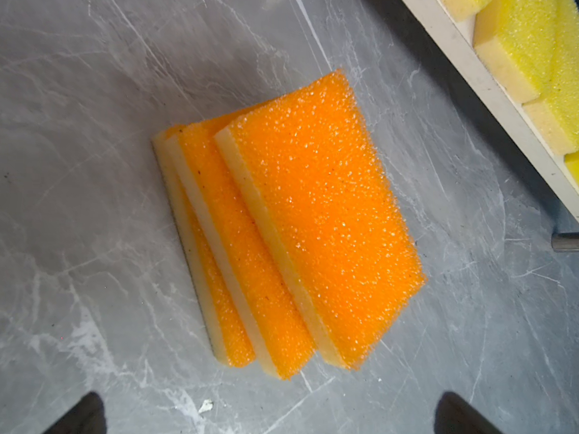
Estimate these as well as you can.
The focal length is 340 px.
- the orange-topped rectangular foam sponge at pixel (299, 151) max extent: 11.3 cm
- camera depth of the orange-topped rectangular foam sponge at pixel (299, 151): 14.7 cm
